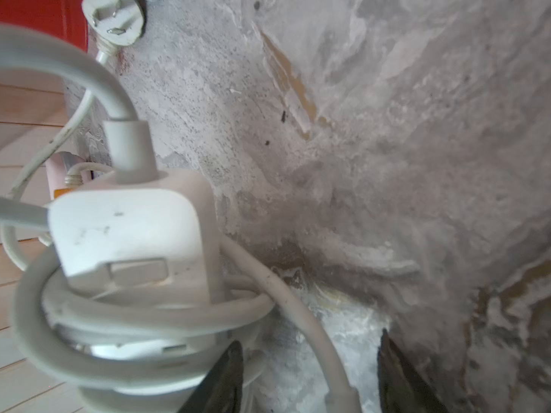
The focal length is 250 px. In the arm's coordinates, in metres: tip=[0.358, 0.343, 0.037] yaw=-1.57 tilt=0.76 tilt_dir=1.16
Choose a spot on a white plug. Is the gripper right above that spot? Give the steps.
White plug: at (111, 8)
Going straight down, the gripper lands at: (343, 329)
Offset right in the image ≈ -0.174 m
Offset up in the image ≈ 0.160 m
Image right, in the arm's axes = (cos(yaw), sin(yaw)) = (cos(-1.57), sin(-1.57)) = (0.001, -1.000)
Image up, in the arm's axes = (-sin(yaw), cos(yaw)) = (1.000, 0.001)
Move = offset right × image right + offset up × image up = -0.174 × (0.001, -1.000) + 0.160 × (1.000, 0.001) = (0.160, 0.174) m
New position = tip + move = (0.358, 0.343) + (0.160, 0.174) = (0.518, 0.517) m
Distance to move = √(0.160² + 0.174²) = 0.236 m
Lined up (within 0.02 m)? 0.236 ≥ 0.02, so no
